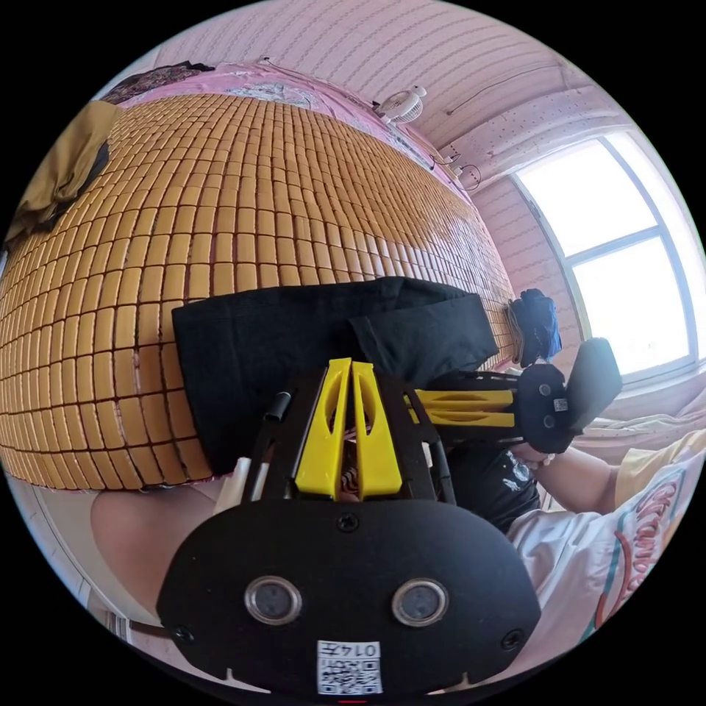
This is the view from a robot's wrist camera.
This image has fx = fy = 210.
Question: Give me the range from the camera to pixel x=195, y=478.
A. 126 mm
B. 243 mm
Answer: A. 126 mm

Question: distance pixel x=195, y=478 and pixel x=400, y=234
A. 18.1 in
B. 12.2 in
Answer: A. 18.1 in

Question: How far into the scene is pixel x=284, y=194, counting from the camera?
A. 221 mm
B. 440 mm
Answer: A. 221 mm

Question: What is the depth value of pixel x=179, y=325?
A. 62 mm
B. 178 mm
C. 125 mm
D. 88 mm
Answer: C. 125 mm

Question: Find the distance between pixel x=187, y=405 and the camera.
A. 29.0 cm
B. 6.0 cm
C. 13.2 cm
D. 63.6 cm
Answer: C. 13.2 cm

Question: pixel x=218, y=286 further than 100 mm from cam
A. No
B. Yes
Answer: B. Yes

